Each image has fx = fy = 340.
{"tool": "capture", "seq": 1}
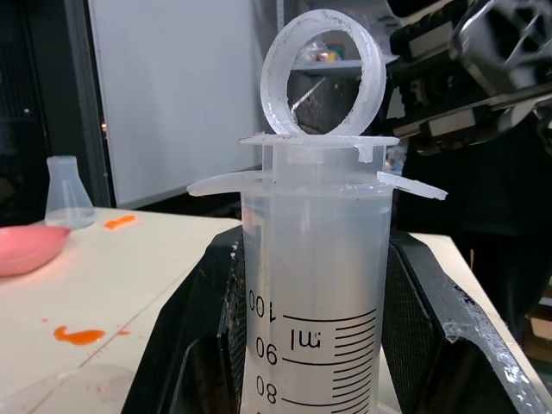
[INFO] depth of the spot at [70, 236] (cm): 62.5
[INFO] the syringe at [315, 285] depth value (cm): 7.4
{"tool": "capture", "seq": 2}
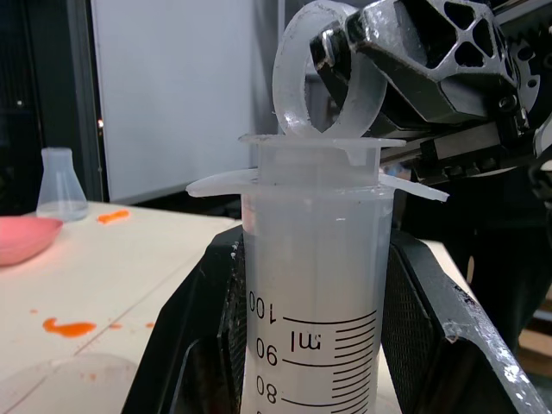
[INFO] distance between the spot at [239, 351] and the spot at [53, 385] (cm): 28.2
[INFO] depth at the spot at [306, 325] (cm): 7.5
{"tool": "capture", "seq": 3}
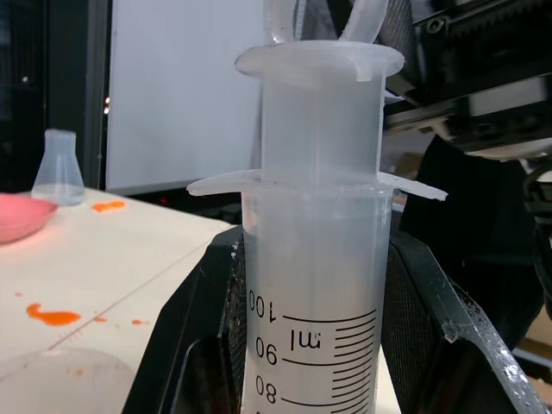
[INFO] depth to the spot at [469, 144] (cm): 11.9
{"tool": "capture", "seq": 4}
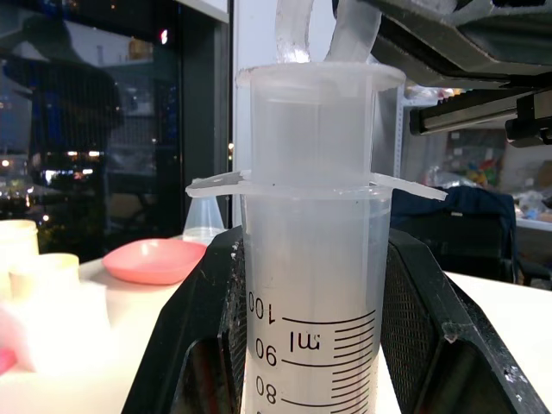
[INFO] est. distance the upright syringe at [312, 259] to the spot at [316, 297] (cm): 0.9
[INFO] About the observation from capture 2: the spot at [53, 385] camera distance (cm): 27.1
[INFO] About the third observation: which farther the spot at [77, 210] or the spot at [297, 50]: spot at [77, 210]
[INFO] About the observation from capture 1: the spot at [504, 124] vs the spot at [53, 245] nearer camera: spot at [504, 124]
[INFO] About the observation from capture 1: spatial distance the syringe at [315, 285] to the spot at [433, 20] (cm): 11.5
